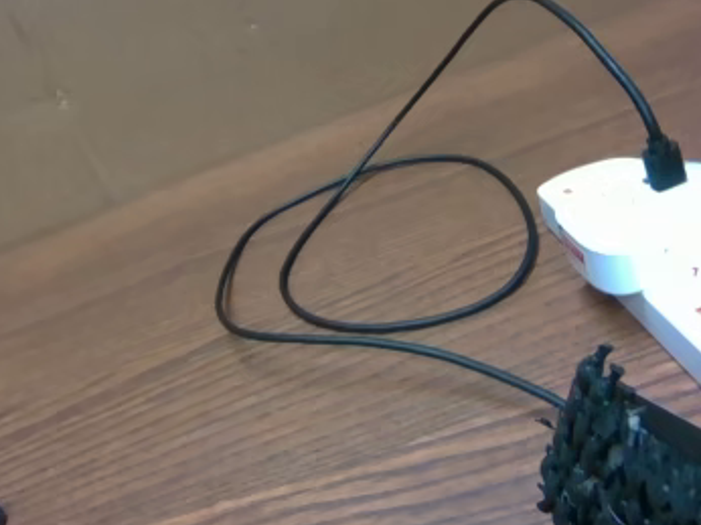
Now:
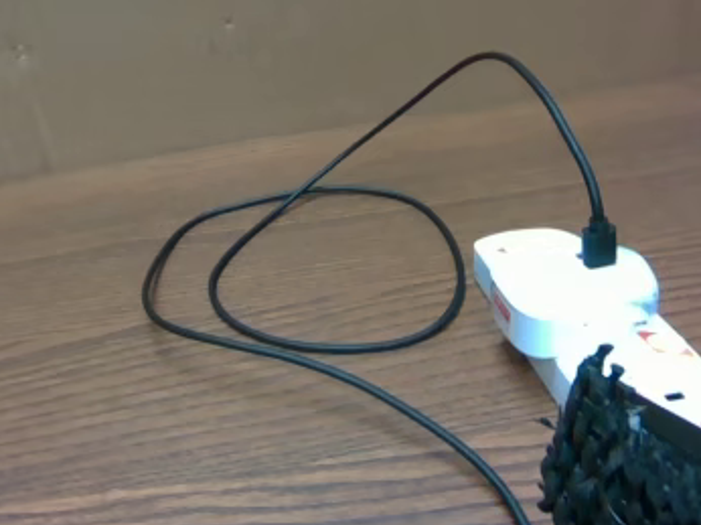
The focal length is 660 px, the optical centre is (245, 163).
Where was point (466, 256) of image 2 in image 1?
[533, 204]
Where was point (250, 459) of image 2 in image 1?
[347, 449]
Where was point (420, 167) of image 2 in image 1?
[471, 123]
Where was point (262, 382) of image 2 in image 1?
[347, 370]
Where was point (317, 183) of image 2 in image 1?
[369, 162]
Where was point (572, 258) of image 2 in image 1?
[638, 184]
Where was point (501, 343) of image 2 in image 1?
[584, 286]
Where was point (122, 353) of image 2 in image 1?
[207, 367]
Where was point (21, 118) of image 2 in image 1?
[74, 160]
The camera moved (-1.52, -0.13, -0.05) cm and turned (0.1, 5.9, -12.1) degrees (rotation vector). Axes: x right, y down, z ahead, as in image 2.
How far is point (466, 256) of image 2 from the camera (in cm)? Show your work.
Match in image 1: (533, 204)
Lens distortion: small
Corrected for the turn = (533, 204) rotated by (-0.1, -5.9, 12.1) degrees = (442, 254)
Disparity in x = 442 − 466 = -24 px
Pixels from centre = 442 − 245 = 197 px
Depth = (focal length × move right − pixels from centre × move ahead) / disparity = (660 × (-1.52) − 197 × (-0.05)) / (-24) = (-1003.2 − (-9.85)) / (-24) = -993.35 / (-24) = 41.4 cm
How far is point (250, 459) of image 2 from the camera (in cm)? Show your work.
Match in image 1: (347, 449)
Lens distortion: small
Corrected for the turn = (347, 449) rotated by (-0.1, -5.9, 12.1) degrees = (217, 457)
Disparity in x = 217 − 250 = -33 px
Pixels from centre = 217 − 245 = -28 px
Depth = (focal length × move right − pixels from centre × move ahead) / disparity = (660 × (-1.52) − (-28) × (-0.05)) / (-33) = (-1003.2 − 1.4) / (-33) = -1004.6 / (-33) = 30.4 cm
